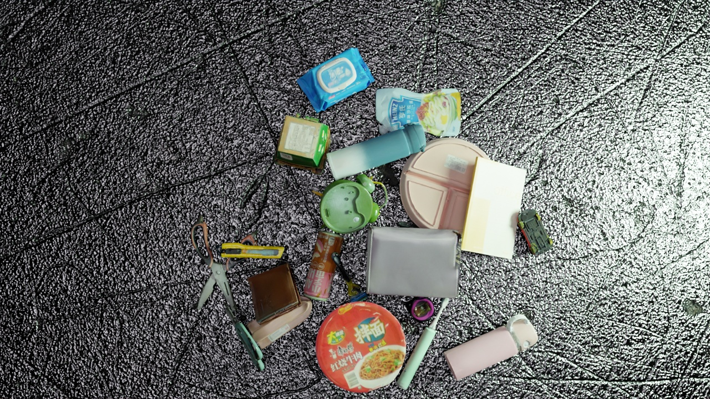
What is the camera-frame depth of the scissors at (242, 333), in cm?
109.0
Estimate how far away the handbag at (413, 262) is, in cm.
109.6
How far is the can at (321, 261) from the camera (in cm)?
111.9
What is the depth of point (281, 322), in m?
1.075
